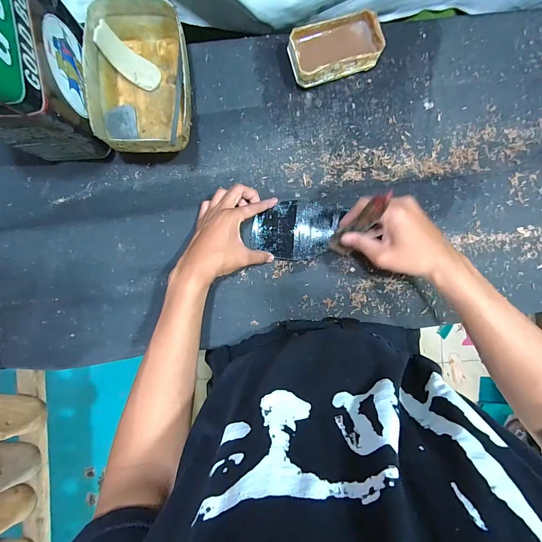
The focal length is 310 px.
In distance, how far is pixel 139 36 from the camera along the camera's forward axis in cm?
44.1

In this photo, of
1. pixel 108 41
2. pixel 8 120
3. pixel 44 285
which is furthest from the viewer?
pixel 44 285

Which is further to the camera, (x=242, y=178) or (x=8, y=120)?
(x=242, y=178)

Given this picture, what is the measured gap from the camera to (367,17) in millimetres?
435

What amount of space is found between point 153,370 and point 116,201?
0.920 ft

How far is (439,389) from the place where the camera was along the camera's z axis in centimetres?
27.0

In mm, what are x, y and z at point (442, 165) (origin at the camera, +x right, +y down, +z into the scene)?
(275, -169, 501)

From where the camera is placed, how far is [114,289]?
0.482m

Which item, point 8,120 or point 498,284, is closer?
point 8,120

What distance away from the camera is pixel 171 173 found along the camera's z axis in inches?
19.90

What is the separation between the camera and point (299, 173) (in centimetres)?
49.9

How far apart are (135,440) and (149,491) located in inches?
1.97

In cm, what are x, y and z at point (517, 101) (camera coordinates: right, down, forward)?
(39.4, -27.0, 50.0)

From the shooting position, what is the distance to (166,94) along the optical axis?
455 millimetres

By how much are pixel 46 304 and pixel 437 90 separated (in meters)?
0.680

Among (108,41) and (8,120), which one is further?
(108,41)

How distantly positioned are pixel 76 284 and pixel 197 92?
34.3 centimetres

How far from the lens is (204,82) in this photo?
0.463 m

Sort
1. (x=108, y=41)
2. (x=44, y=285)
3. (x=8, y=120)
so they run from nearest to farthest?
(x=8, y=120) → (x=108, y=41) → (x=44, y=285)

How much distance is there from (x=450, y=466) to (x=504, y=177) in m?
0.472

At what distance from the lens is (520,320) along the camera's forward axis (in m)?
0.343

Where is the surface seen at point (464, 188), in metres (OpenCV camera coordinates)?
(0.302, -0.128, 0.488)

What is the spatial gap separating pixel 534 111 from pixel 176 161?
0.586 m
